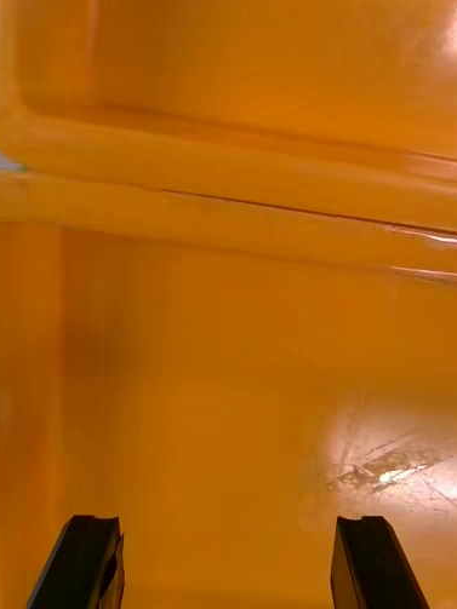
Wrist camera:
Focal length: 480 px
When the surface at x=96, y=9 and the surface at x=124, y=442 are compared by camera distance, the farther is the surface at x=124, y=442.
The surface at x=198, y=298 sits 219 mm from the camera.
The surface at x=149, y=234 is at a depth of 142 mm.
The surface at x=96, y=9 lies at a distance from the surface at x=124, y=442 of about 195 mm.
